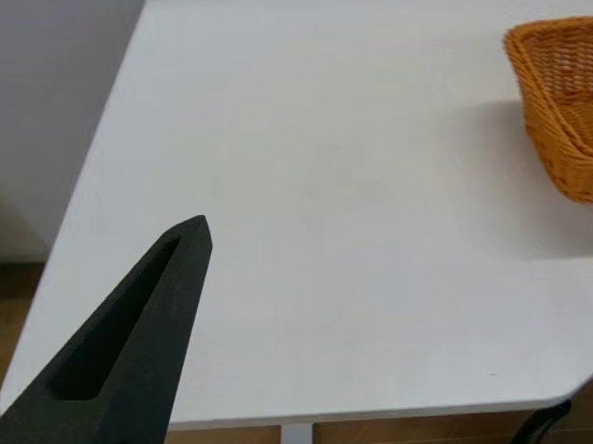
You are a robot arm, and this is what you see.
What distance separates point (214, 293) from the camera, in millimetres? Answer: Approx. 436 millimetres.
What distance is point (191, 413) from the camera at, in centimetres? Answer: Approx. 37.6 centimetres.
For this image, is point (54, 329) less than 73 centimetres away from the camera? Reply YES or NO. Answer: YES.
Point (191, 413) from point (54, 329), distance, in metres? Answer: Approx. 0.134 metres.
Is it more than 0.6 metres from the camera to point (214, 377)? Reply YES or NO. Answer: NO.
